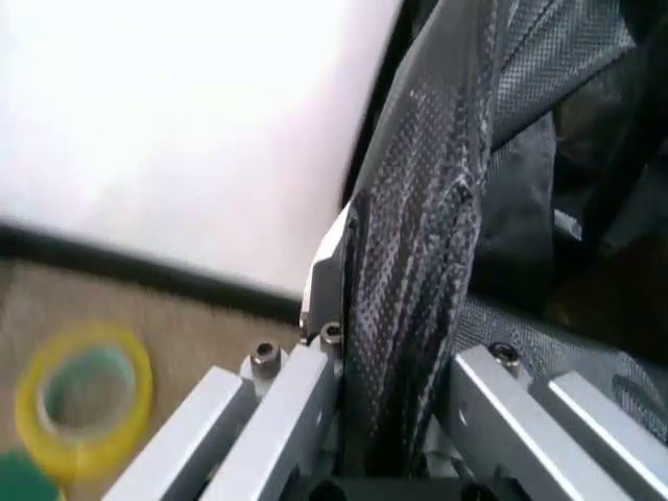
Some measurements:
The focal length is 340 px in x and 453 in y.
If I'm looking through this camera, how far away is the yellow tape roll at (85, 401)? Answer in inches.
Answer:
15.1
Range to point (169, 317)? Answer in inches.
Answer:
18.6
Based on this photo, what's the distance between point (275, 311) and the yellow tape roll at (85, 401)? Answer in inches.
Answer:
9.6
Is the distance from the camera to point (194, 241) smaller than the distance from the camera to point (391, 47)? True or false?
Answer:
False
